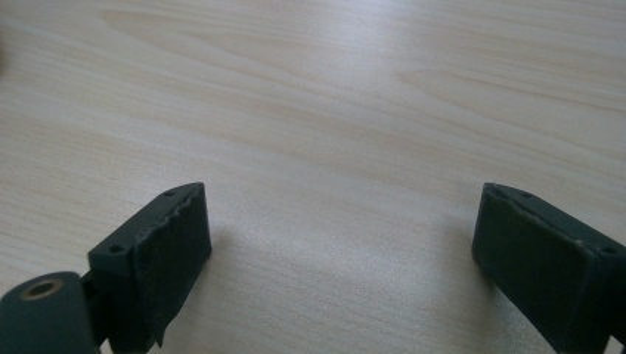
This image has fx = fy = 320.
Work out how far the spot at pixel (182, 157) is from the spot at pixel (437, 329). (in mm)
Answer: 106
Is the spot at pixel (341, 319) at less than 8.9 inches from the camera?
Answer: yes
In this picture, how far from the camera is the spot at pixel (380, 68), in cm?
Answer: 14.5
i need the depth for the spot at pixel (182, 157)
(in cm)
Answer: 12.3
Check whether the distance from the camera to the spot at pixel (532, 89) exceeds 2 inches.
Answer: yes
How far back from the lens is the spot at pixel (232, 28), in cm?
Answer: 15.8
